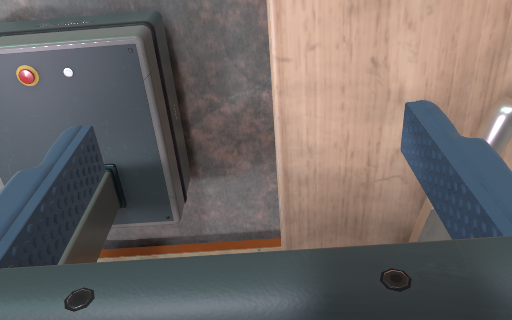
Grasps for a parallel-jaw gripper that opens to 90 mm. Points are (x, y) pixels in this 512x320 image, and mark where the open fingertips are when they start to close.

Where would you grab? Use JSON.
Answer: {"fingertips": [[14, 70], [38, 81]]}

